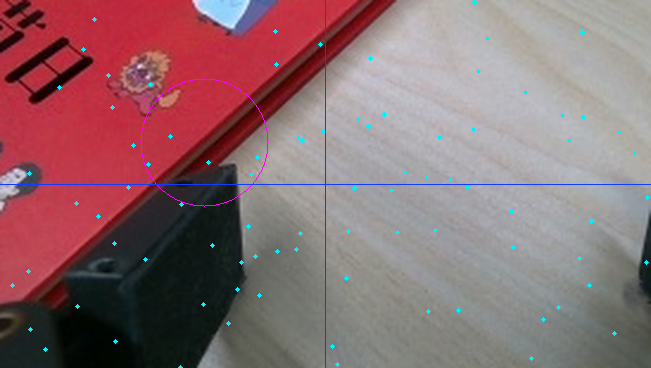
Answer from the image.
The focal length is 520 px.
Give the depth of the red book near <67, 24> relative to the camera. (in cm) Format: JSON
{"estimate_cm": 12.5}
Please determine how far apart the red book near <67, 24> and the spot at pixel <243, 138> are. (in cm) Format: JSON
{"estimate_cm": 4.9}
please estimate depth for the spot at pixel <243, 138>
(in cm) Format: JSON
{"estimate_cm": 11.8}
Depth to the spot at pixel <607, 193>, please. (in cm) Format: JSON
{"estimate_cm": 10.3}
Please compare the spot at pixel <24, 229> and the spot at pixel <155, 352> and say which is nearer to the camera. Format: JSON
{"estimate": "spot at pixel <155, 352>"}
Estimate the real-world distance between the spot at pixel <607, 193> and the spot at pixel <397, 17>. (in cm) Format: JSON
{"estimate_cm": 6.7}
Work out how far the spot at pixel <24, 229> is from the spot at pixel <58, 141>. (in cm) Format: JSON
{"estimate_cm": 1.9}
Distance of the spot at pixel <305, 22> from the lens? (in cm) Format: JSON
{"estimate_cm": 11.9}
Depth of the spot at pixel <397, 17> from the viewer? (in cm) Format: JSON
{"estimate_cm": 13.1}
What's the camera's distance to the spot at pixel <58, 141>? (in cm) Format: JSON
{"estimate_cm": 11.1}
